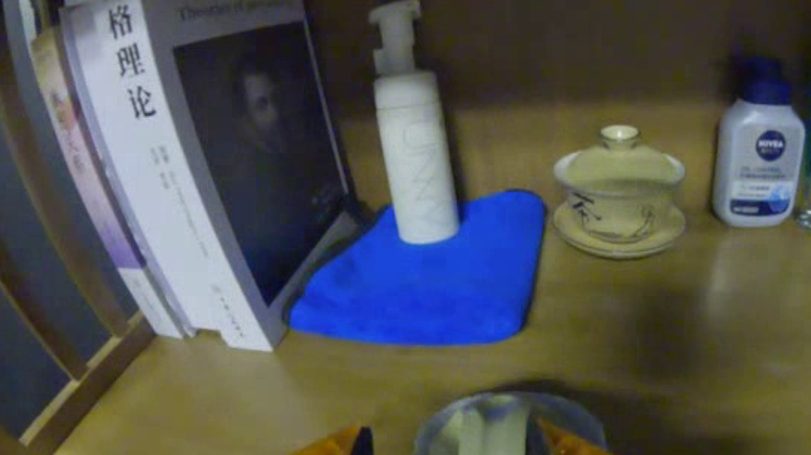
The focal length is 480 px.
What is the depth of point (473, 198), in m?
0.37
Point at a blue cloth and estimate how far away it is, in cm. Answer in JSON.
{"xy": [404, 293], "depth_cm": 25.2}
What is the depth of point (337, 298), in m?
0.26
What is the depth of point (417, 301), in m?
0.25
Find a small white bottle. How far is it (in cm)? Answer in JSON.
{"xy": [761, 127], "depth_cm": 25.3}
